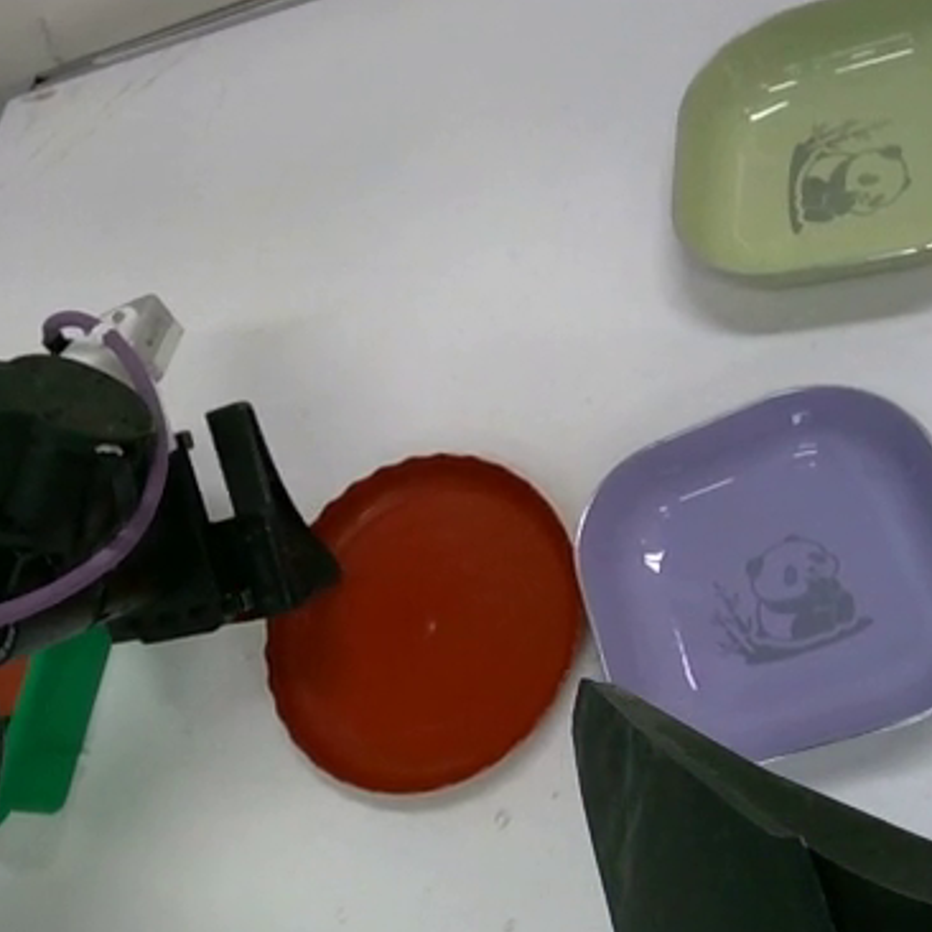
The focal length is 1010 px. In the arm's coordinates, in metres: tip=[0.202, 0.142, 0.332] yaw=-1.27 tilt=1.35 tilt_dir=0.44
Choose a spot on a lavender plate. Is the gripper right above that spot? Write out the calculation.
Lavender plate: pixel (788, 566)
Spot straight below the gripper: (747, 914)
Gap right in the picture ≈ 0.042 m
Gap up in the picture ≈ 0.135 m
Picture right, in the arm's axes = (cos(yaw), sin(yaw)) = (cos(-1.27), sin(-1.27)) = (0.296, -0.955)
Picture up, in the arm's axes = (-sin(yaw), cos(yaw)) = (0.955, 0.296)
Move = gap right × picture right + gap up × picture up = 0.042 × (0.296, -0.955) + 0.135 × (0.955, 0.296) = (0.141, 0.000) m
Target = tip + move = (0.202, 0.142) + (0.141, 0.000) = (0.343, 0.142) m
Distance to move = √(0.141² + 0.000²) = 0.141 m
Lined up (within 0.02 m)? 0.141 ≥ 0.02, so no
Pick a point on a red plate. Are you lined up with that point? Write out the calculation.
Red plate: pixel (413, 673)
Spot straight below the gripper: (747, 914)
Gap right in the picture ≈ -0.135 m
Gap up in the picture ≈ 0.124 m
Picture right, in the arm's axes = (cos(yaw), sin(yaw)) = (cos(-1.27), sin(-1.27)) = (0.296, -0.955)
Picture up, in the arm's axes = (-sin(yaw), cos(yaw)) = (0.955, 0.296)
Move = gap right × picture right + gap up × picture up = -0.135 × (0.296, -0.955) + 0.124 × (0.955, 0.296) = (0.078, 0.166) m
Target = tip + move = (0.202, 0.142) + (0.078, 0.166) = (0.280, 0.308) m
Distance to move = √(0.078² + 0.166²) = 0.183 m
Lined up (within 0.02 m)? 0.183 ≥ 0.02, so no
